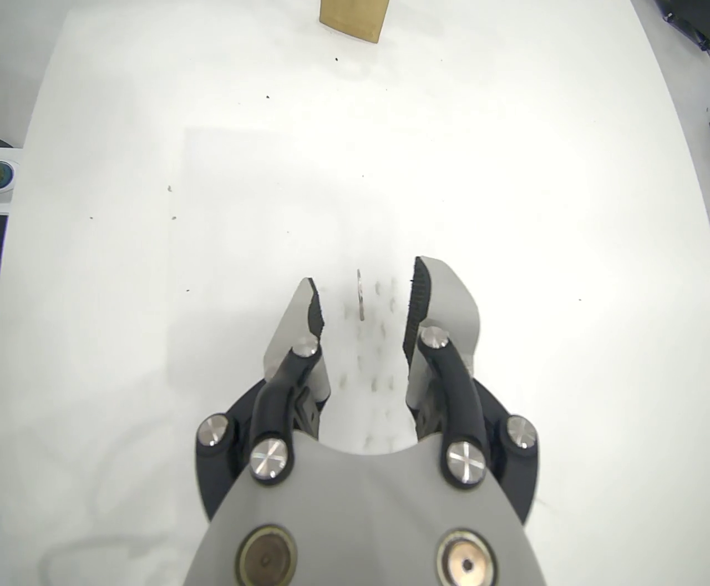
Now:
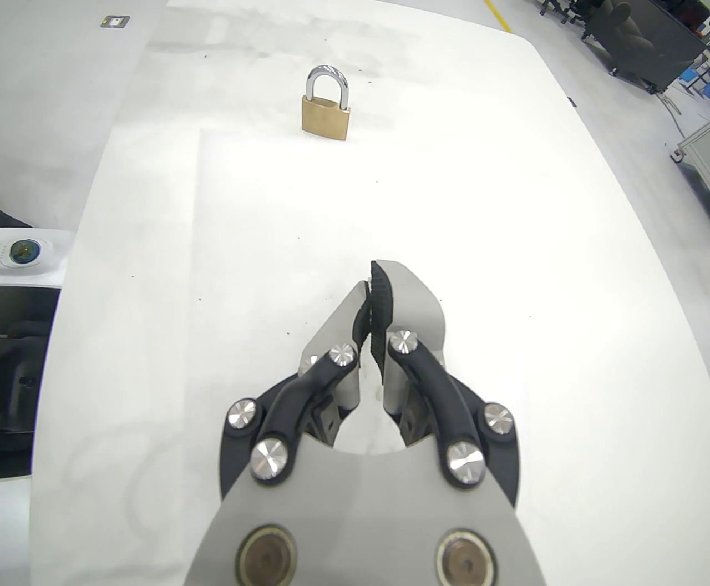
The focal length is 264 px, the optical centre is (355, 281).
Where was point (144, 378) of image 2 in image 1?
[114, 344]
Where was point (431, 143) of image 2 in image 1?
[487, 61]
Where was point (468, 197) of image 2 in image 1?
[526, 141]
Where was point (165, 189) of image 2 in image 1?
[132, 96]
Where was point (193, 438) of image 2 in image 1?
[176, 418]
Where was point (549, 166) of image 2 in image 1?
[620, 114]
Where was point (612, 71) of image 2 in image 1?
[667, 16]
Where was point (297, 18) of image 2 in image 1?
out of view
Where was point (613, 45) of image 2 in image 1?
out of view
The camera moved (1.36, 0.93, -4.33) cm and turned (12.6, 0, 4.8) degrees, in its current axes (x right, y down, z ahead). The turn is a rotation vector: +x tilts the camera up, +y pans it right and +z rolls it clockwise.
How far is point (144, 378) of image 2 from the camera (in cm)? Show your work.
In image 1: (114, 344)
Lens distortion: too large to triangulate
Depth by eye ≈ 16.5 cm
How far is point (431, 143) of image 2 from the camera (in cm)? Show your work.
In image 1: (487, 61)
Lens distortion: too large to triangulate
Depth by eye ≈ 29.3 cm
